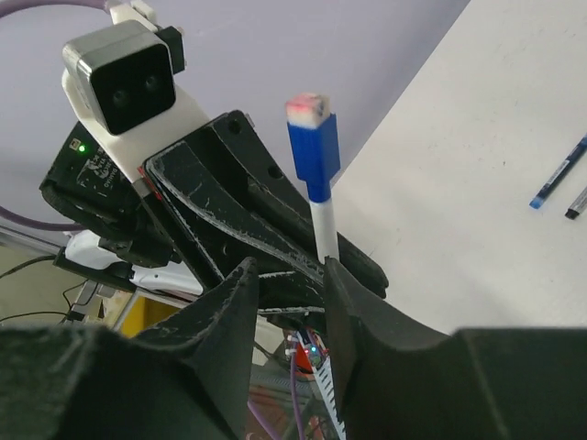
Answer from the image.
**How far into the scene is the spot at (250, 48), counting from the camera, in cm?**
The camera is 63.7 cm from the spot at (250, 48).

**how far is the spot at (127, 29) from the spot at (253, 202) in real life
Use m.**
It's about 0.100 m.

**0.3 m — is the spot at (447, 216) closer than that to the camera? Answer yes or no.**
no

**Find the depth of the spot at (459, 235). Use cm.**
Around 44.8 cm.

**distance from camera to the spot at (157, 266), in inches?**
I'd say 12.4 in.

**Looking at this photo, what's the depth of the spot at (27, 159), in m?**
That's 0.625 m.

